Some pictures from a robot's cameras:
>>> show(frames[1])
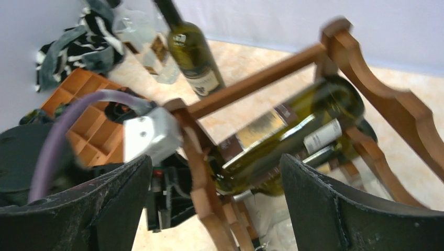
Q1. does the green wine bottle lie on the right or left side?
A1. Right

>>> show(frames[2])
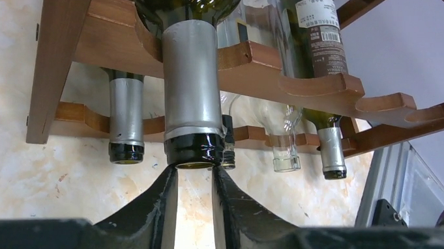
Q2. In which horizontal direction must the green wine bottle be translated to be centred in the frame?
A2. Right

